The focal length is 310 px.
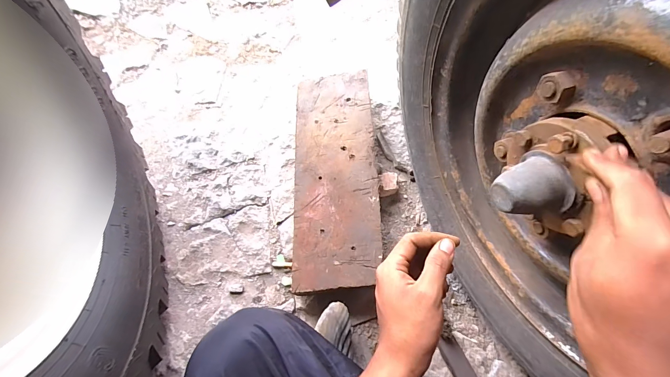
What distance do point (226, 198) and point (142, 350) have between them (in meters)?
0.315

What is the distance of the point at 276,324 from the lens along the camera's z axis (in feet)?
1.093

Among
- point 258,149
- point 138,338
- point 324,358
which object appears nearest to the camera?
point 324,358

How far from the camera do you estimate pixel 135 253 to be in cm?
47.5

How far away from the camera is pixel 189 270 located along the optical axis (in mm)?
598

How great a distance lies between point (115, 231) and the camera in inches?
18.04

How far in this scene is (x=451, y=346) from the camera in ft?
1.663

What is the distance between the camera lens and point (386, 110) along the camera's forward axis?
2.432ft

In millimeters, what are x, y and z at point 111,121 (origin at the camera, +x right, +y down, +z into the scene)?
(-372, -112, 510)

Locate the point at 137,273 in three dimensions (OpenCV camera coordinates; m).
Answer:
(-0.295, 0.127, 0.459)

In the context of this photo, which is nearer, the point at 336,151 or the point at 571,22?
the point at 571,22

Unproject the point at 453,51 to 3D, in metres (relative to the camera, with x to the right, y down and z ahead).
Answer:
(0.154, -0.178, 0.399)

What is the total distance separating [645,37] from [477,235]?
1.110 ft

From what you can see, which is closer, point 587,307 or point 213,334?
point 587,307

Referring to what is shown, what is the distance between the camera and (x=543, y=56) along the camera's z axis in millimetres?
286

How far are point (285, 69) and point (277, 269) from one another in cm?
53.5

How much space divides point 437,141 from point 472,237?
16.7 cm

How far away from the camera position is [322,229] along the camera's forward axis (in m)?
0.542

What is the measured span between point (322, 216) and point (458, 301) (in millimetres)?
312

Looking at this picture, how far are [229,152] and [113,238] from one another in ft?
1.001

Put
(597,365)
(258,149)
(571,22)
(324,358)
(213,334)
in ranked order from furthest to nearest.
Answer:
(258,149) → (324,358) → (213,334) → (571,22) → (597,365)

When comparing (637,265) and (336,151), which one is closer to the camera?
(637,265)

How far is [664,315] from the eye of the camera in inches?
6.58
